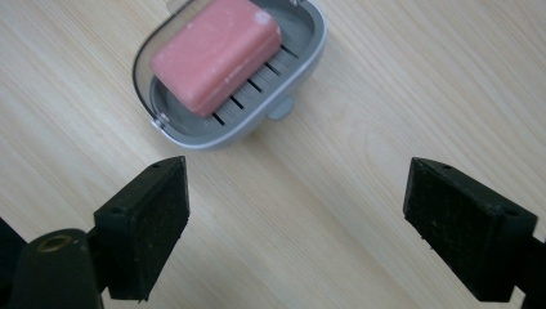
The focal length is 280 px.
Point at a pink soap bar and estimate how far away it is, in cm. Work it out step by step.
Pixel: (215, 53)
Edge pixels: (190, 22), (245, 79)
Size in the image = √((245 - 190)² + (79 - 22)²) = 79 px
Real size ≈ 5.0 cm
Depth = focal length · real size / size in the image = 280 · 5.0 / 79 = 17.7 cm
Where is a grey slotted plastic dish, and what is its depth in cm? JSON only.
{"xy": [303, 58], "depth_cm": 19.1}
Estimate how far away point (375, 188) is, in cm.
23.7
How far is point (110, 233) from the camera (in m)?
0.063
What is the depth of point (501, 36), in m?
0.245
